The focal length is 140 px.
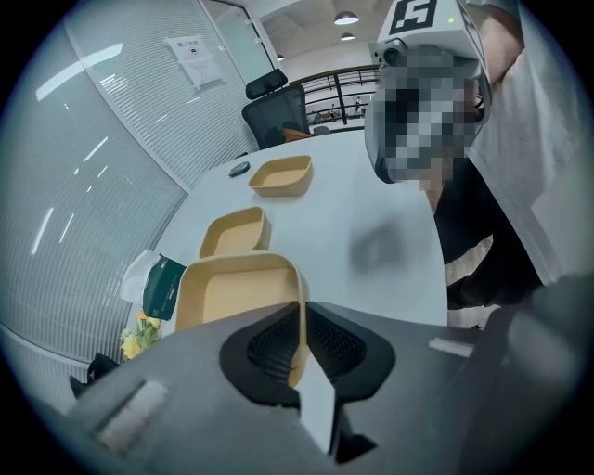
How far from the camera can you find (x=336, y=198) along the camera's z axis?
281 mm

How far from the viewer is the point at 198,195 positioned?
1.894 ft

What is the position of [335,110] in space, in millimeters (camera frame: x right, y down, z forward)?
(672, -2265, 2043)

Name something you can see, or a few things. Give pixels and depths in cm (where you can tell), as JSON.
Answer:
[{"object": "container", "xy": [236, 291], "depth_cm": 14.6}, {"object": "flowers", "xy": [137, 339]}]

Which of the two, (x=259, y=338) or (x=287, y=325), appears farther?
(x=287, y=325)

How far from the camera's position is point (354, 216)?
246 millimetres

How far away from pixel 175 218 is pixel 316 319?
0.78 meters

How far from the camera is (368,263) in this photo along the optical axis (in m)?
0.20

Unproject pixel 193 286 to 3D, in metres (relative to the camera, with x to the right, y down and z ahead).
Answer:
(-0.133, 0.067, 0.146)

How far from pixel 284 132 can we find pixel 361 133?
24.94 inches

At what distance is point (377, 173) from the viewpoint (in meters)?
0.10

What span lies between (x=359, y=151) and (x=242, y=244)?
0.39m

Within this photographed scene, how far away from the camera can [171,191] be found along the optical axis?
22.53 inches

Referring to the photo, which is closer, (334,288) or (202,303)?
(202,303)

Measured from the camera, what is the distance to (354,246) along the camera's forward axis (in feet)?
0.71

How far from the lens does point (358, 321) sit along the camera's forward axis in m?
0.07

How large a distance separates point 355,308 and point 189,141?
3.513 feet

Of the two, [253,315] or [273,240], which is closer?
[253,315]
